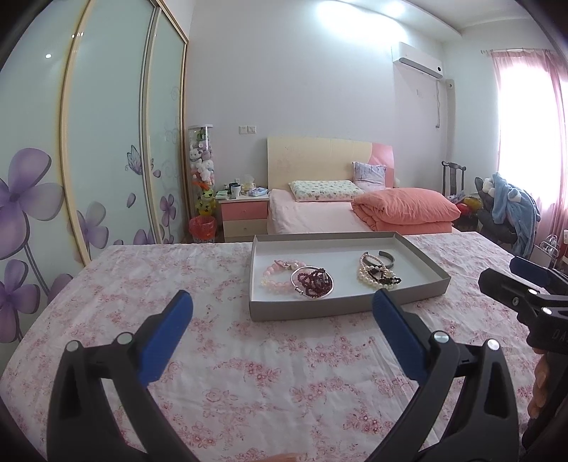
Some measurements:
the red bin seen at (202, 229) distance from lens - 1.879 meters
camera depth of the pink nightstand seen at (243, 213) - 1.996 meters
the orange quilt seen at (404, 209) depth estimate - 1.181 meters
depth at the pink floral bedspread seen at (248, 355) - 0.213 meters
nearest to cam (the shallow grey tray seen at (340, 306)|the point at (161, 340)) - The point at (161, 340)
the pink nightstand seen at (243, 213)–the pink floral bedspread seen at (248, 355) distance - 1.840 meters
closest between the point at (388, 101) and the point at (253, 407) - The point at (253, 407)
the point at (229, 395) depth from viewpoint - 0.164 meters
